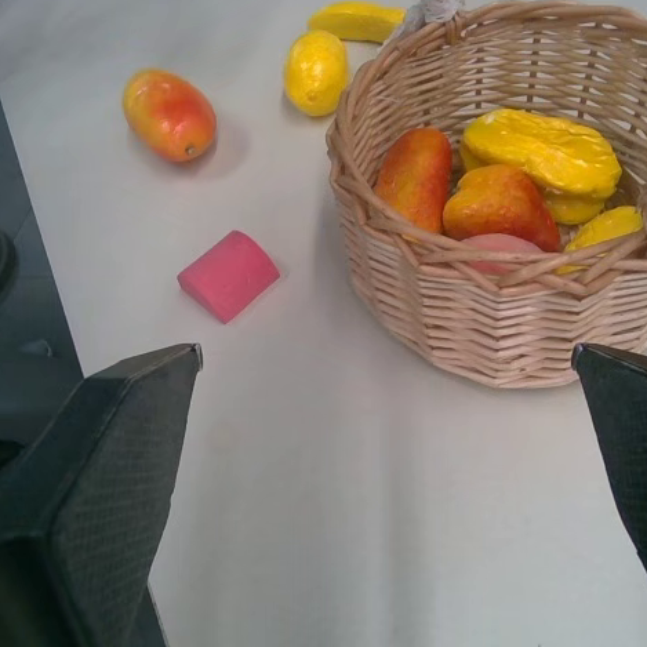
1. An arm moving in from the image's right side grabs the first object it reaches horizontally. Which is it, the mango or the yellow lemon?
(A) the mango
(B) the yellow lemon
B
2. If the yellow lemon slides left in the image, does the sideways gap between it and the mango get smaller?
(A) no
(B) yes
B
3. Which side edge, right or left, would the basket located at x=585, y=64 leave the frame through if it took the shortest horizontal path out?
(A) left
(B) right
B
